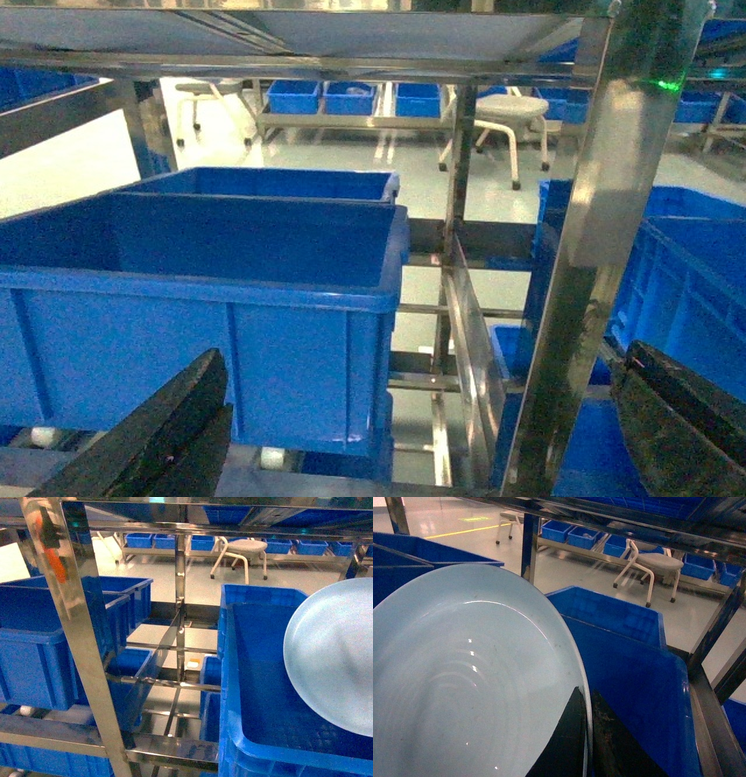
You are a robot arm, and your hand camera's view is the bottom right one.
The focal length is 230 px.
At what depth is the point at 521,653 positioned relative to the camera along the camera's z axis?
0.403 feet

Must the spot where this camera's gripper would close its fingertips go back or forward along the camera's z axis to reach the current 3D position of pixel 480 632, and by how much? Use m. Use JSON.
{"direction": "forward", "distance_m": 0.035}

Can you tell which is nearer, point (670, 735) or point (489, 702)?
point (489, 702)

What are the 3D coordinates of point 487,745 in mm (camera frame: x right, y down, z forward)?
(-37, 50, 114)

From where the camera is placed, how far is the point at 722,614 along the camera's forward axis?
72.2 cm

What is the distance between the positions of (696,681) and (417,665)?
0.786m

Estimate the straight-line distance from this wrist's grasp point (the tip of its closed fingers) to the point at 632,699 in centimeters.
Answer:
37.0

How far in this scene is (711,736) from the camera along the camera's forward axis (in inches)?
21.44

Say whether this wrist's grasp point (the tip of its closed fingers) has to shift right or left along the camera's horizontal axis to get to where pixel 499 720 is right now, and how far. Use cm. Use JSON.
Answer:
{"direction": "left", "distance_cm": 4.0}

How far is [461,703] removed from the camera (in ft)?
0.419

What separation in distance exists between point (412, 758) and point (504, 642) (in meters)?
0.078

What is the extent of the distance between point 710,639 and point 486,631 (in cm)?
82.1

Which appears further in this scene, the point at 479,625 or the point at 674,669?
the point at 674,669

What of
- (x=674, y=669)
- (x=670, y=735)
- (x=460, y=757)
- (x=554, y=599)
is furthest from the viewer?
(x=554, y=599)

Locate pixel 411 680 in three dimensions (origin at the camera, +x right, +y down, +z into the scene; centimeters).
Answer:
(-9.3, 2.3, 14.3)

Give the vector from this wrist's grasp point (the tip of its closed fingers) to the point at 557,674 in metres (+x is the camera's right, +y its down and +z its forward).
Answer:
(-0.012, -0.008, 0.008)

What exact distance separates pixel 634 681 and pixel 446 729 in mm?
356

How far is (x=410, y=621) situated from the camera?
5.84 inches

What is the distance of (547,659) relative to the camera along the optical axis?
0.114 metres

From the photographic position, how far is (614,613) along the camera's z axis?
2.752ft

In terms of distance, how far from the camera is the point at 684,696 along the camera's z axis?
29.3 cm

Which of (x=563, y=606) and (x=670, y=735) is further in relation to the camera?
(x=563, y=606)

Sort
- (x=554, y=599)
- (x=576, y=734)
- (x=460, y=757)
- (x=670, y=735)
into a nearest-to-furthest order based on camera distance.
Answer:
(x=576, y=734)
(x=460, y=757)
(x=670, y=735)
(x=554, y=599)

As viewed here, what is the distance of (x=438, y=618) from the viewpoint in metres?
0.146

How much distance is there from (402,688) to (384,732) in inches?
0.98

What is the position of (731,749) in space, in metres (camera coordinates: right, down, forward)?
(0.339, 0.215, 0.468)

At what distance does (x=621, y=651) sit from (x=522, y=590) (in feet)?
1.067
